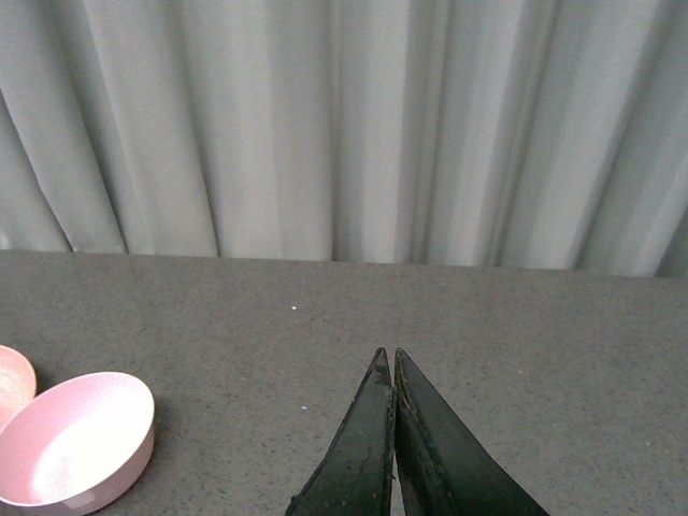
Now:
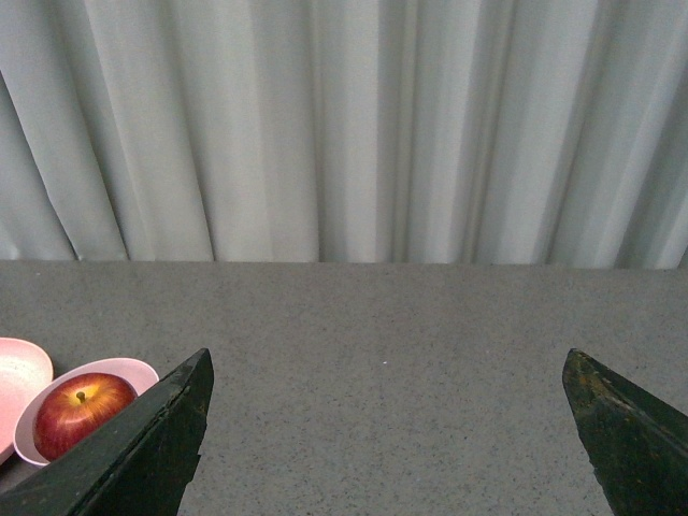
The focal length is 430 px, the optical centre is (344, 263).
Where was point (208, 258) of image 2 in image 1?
[211, 253]
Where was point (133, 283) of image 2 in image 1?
[131, 280]
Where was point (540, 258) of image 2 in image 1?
[573, 263]
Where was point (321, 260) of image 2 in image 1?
[335, 259]
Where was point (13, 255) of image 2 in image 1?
[3, 245]
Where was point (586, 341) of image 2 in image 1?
[630, 362]
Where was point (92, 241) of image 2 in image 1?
[88, 232]
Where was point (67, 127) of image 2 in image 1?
[58, 108]
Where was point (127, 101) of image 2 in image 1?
[123, 80]
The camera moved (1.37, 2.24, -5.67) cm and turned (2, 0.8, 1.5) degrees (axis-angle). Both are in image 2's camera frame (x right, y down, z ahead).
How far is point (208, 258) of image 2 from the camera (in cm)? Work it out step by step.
Same point in image 1: (211, 253)
Lens distortion: small
With the camera's turn undone = (211, 253) rotated by (-2, -0.8, -1.5) degrees = (204, 272)
Parallax in y = 272 - 258 = 14 px
Pixels from centre = 272 - 263 = 9 px
Depth = (focal length * move down - pixels from centre * move ahead) / parallax = (430 * 2.24 - 9 * (-5.67)) / 14 = (963.2 - (-51.03)) / 14 = 1014.23 / 14 = 72.4 cm
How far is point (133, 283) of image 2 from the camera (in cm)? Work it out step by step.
Same point in image 1: (131, 280)
Lens distortion: small
With the camera's turn undone = (131, 280) rotated by (-2, -0.8, -1.5) degrees = (124, 301)
Parallax in y = 301 - 283 = 18 px
Pixels from centre = 301 - 263 = 38 px
Depth = (focal length * move down - pixels from centre * move ahead) / parallax = (430 * 2.24 - 38 * (-5.67)) / 18 = (963.2 - (-215.46)) / 18 = 1178.66 / 18 = 65.5 cm
